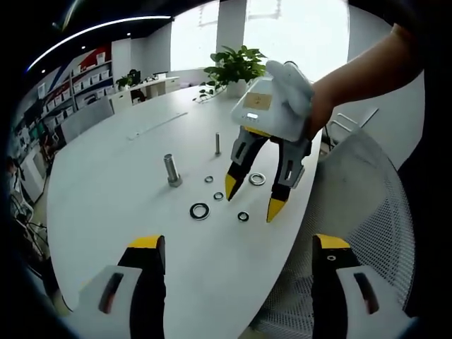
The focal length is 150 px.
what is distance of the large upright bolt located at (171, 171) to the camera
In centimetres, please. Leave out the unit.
26.3

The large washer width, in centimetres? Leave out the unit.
3.5

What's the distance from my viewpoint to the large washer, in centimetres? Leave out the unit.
24.2

